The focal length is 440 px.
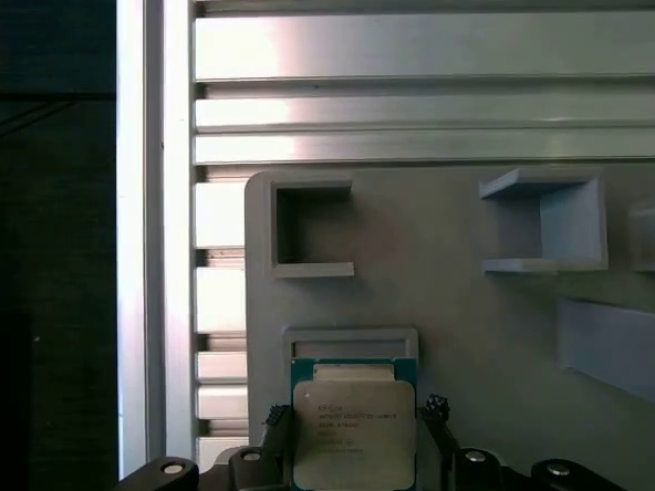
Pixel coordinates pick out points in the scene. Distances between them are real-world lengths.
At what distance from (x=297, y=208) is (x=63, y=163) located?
1.081m

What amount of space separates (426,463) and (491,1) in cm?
20.5

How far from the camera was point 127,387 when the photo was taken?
0.672 ft

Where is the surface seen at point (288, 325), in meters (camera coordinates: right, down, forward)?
(-0.018, 0.036, 0.199)

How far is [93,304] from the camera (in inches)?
41.10

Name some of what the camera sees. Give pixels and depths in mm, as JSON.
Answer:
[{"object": "grey fixture plate", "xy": [471, 332], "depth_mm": 198}, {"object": "cpu", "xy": [353, 435], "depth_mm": 153}]

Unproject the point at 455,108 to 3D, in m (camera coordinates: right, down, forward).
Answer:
(0.061, -0.065, 0.208)

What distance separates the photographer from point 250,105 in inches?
8.27

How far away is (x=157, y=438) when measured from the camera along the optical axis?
206 mm

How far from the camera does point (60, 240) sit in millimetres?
1054

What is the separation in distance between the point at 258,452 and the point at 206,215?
4.78 inches

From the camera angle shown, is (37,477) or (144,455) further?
(37,477)

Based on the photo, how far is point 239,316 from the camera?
206 millimetres

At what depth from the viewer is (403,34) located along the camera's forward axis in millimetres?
209

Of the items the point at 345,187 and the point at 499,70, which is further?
the point at 499,70

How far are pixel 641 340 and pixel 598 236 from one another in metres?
0.038

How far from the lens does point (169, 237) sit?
208 millimetres

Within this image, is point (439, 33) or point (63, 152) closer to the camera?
point (439, 33)
